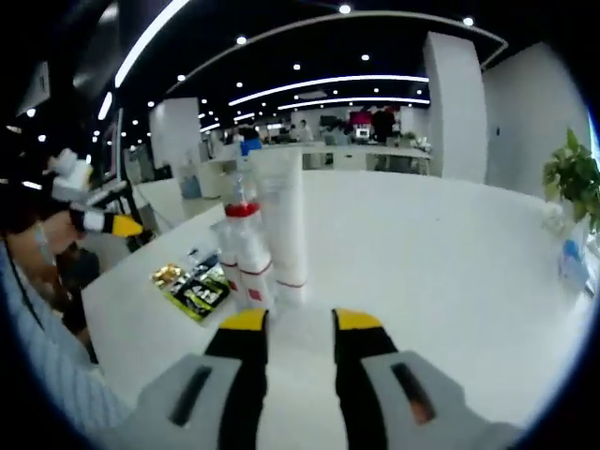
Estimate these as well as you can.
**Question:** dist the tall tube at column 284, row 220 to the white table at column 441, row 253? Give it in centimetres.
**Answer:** 30.5

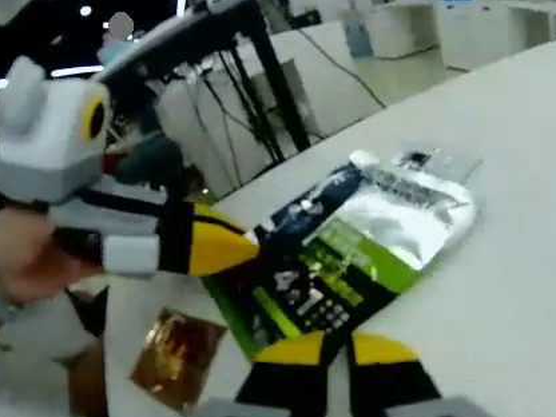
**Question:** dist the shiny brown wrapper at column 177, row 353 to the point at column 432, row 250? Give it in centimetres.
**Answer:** 16.8

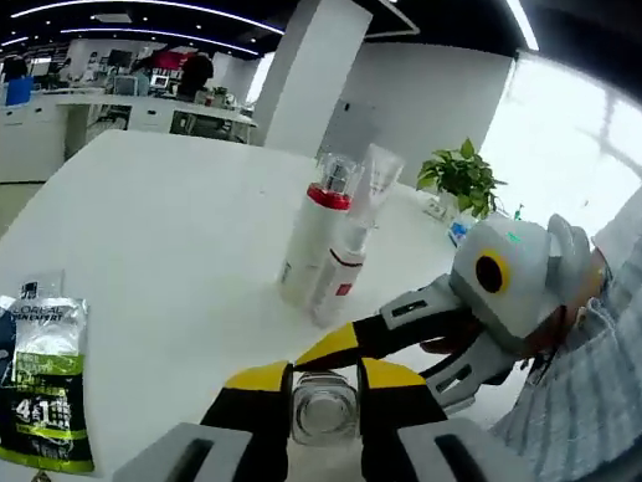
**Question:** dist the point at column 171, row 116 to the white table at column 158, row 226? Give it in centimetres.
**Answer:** 200.9

